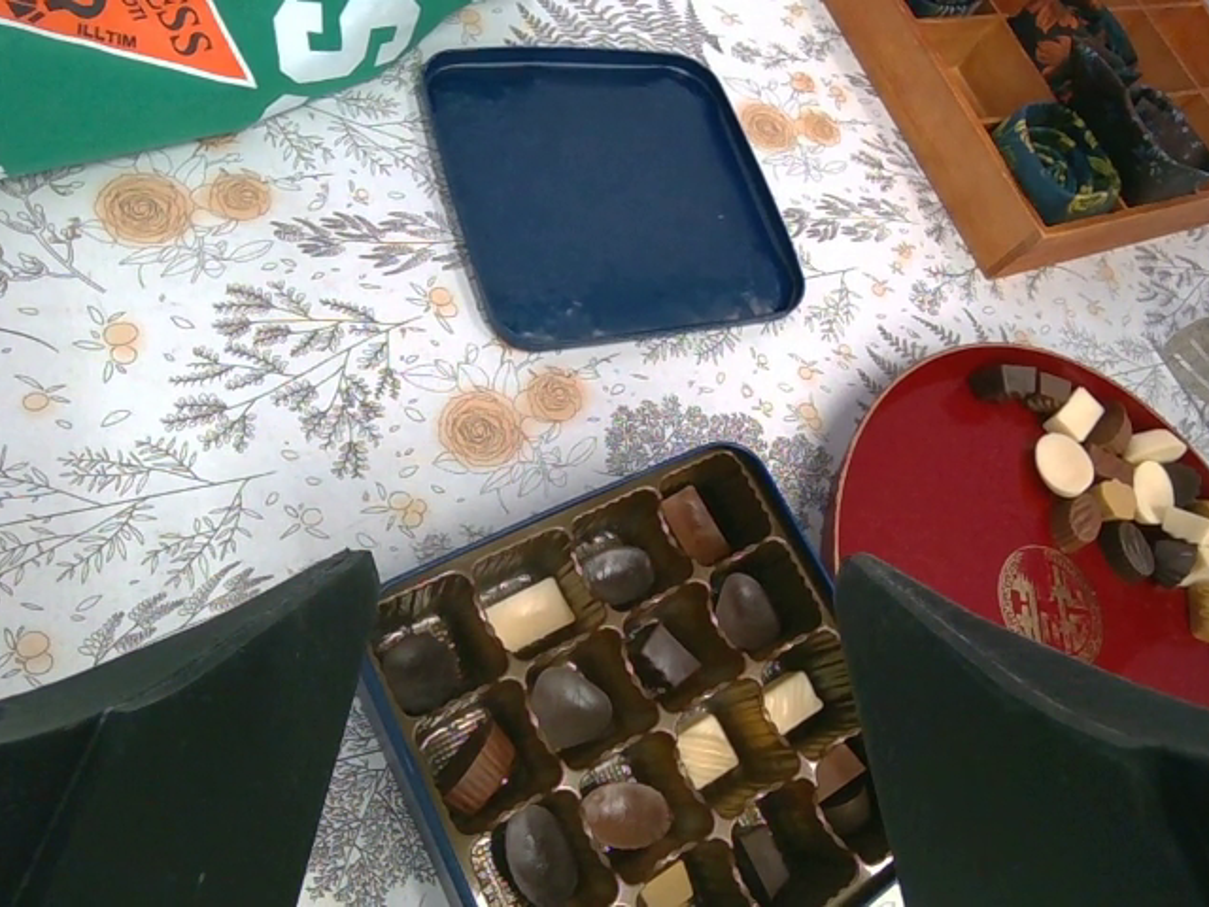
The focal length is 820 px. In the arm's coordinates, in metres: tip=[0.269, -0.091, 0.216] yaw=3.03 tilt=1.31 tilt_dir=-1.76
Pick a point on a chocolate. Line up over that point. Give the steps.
Chocolate: pixel (544, 873)
Where the gripper would land: (470, 697)
Gap right in the picture ≈ 0.034 m
Gap up in the picture ≈ -0.060 m
Picture right, in the arm's axes = (cos(yaw), sin(yaw)) = (cos(3.03), sin(3.03)) = (-0.994, 0.111)
Picture up, in the arm's axes = (-sin(yaw), cos(yaw)) = (-0.111, -0.994)
Move = gap right × picture right + gap up × picture up = 0.034 × (-0.994, 0.111) + (-0.060) × (-0.111, -0.994) = (-0.027, 0.063) m
New position = tip + move = (0.269, -0.091) + (-0.027, 0.063) = (0.242, -0.028) m
Distance to move = √((-0.027)² + 0.063²) = 0.069 m
Lined up before the move (within 0.02 m)? 0.069 ≥ 0.02, so no
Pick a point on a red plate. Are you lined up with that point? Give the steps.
Red plate: pixel (945, 501)
Where the gripper would land: (470, 697)
Gap right in the picture ≈ 0.253 m
Gap up in the picture ≈ 0.121 m
Picture right, in the arm's axes = (cos(yaw), sin(yaw)) = (cos(3.03), sin(3.03)) = (-0.994, 0.111)
Picture up, in the arm's axes = (-sin(yaw), cos(yaw)) = (-0.111, -0.994)
Move = gap right × picture right + gap up × picture up = 0.253 × (-0.994, 0.111) + 0.121 × (-0.111, -0.994) = (-0.265, -0.092) m
New position = tip + move = (0.269, -0.091) + (-0.265, -0.092) = (0.004, -0.183) m
Distance to move = √((-0.265)² + (-0.092)²) = 0.281 m
Lined up (within 0.02 m)? 0.281 ≥ 0.02, so no
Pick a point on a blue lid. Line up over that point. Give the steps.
Blue lid: pixel (628, 244)
Where the gripper would land: (470, 697)
Gap right in the picture ≈ 0.069 m
Gap up in the picture ≈ 0.247 m
Picture right, in the arm's axes = (cos(yaw), sin(yaw)) = (cos(3.03), sin(3.03)) = (-0.994, 0.111)
Picture up, in the arm's axes = (-sin(yaw), cos(yaw)) = (-0.111, -0.994)
Move = gap right × picture right + gap up × picture up = 0.069 × (-0.994, 0.111) + 0.247 × (-0.111, -0.994) = (-0.096, -0.238) m
New position = tip + move = (0.269, -0.091) + (-0.096, -0.238) = (0.173, -0.329) m
Distance to move = √((-0.096)² + (-0.238)²) = 0.257 m
Lined up before the move (within 0.02 m)? 0.257 ≥ 0.02, so no
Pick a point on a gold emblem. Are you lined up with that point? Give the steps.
Gold emblem: pixel (1051, 609)
Where the gripper would land: (470, 697)
Gap right in the picture ≈ 0.315 m
Gap up in the picture ≈ 0.066 m
Picture right, in the arm's axes = (cos(yaw), sin(yaw)) = (cos(3.03), sin(3.03)) = (-0.994, 0.111)
Picture up, in the arm's axes = (-sin(yaw), cos(yaw)) = (-0.111, -0.994)
Move = gap right × picture right + gap up × picture up = 0.315 × (-0.994, 0.111) + 0.066 × (-0.111, -0.994) = (-0.320, -0.031) m
New position = tip + move = (0.269, -0.091) + (-0.320, -0.031) = (-0.051, -0.122) m
Distance to move = √((-0.320)² + (-0.031)²) = 0.321 m
Lined up (within 0.02 m)? 0.321 ≥ 0.02, so no
